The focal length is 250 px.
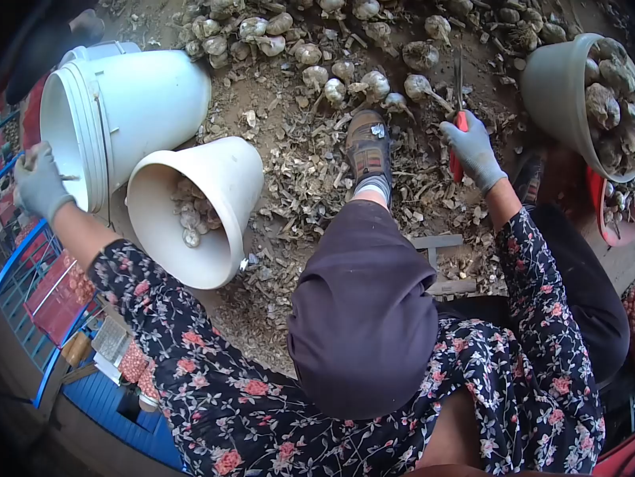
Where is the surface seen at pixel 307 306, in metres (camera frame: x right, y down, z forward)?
(-0.007, 0.050, 0.176)

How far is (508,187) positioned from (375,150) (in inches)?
10.34

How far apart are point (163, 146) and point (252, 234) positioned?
0.384 metres

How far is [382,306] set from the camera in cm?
14.8

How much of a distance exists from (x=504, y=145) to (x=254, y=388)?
619 mm

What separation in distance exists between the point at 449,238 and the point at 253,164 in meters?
0.517

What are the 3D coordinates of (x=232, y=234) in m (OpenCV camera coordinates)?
(-0.143, -0.007, 0.396)

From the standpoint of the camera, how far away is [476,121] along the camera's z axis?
278 mm

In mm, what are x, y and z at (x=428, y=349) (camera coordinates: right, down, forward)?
(79, 81, 151)

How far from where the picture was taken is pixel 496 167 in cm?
26.5

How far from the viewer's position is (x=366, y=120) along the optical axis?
1.435 ft

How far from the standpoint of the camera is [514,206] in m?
0.252

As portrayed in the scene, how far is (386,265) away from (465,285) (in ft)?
1.178

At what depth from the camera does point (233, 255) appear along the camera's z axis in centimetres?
42.6

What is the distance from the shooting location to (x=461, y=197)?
1.649 feet

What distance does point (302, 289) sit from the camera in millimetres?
203

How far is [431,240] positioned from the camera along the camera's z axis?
22.54 inches

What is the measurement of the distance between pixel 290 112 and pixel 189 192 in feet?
0.999
